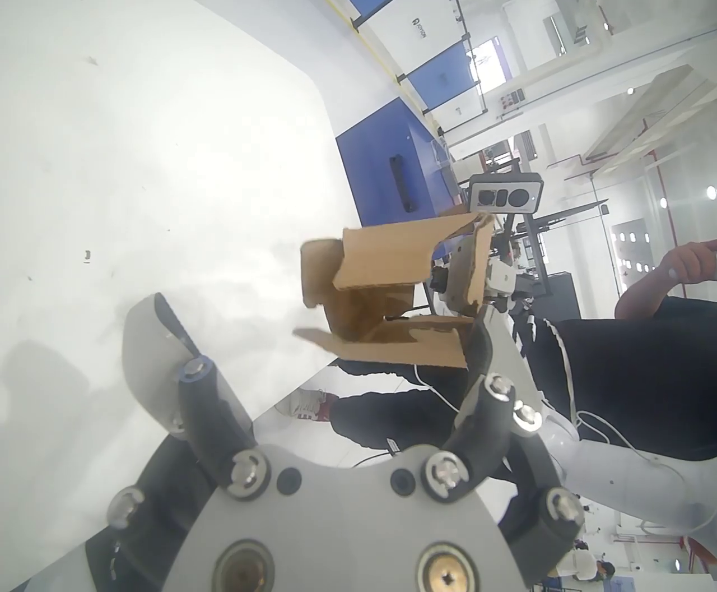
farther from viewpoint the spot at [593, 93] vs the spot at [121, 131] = spot at [593, 93]
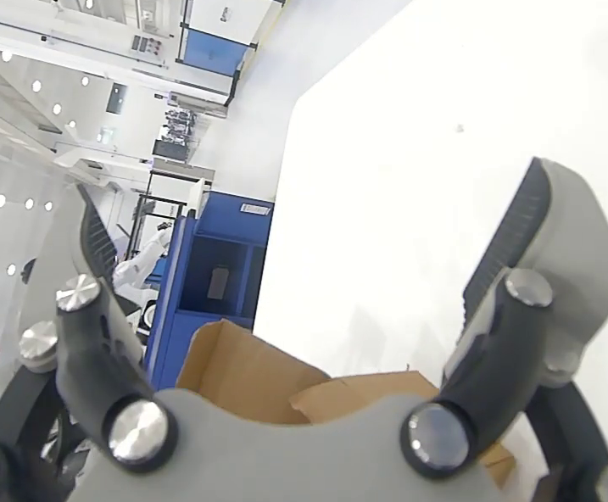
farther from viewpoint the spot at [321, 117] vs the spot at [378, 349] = spot at [321, 117]
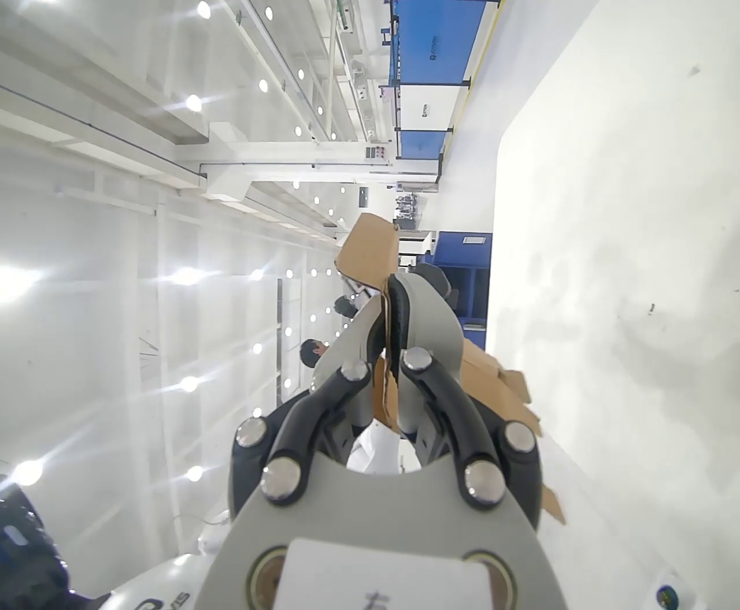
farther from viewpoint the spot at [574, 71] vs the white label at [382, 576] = spot at [574, 71]
